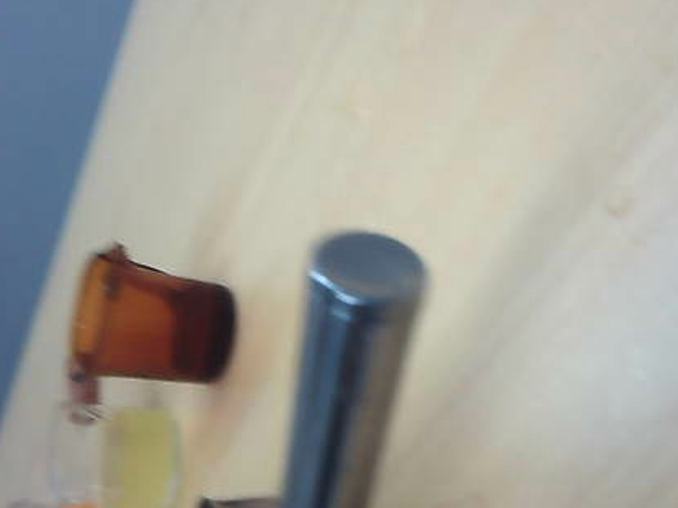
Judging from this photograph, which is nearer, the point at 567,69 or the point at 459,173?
the point at 567,69

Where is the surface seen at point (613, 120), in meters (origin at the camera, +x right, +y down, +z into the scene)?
(0.065, -0.032, 0.176)

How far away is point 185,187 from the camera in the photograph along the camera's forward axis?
45.7cm

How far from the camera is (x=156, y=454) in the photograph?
38.6 centimetres

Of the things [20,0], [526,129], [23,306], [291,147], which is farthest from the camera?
[23,306]

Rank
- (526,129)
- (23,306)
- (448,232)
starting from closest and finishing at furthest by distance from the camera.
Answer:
(526,129)
(448,232)
(23,306)

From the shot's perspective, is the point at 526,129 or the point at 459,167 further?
the point at 459,167

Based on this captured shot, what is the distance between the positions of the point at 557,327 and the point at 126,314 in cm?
21.0

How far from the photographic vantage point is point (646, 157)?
0.166m

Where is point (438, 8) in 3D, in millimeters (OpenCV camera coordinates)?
(33, -82, 251)

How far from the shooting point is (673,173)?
15.9 cm

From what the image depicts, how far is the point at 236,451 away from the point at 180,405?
0.083 meters

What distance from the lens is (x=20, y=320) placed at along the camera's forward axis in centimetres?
222.6

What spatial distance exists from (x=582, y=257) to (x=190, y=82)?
360 mm

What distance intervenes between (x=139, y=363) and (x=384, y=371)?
24.3cm

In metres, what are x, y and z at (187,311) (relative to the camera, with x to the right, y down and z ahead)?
(-0.070, 0.027, 0.346)

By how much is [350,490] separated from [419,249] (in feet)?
0.372

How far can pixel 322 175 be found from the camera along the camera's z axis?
30.3 centimetres

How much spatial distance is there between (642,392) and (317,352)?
0.080m

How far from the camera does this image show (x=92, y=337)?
1.154ft

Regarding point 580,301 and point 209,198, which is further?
point 209,198

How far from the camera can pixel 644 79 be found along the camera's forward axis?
0.170m

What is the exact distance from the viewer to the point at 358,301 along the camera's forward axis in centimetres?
10.6
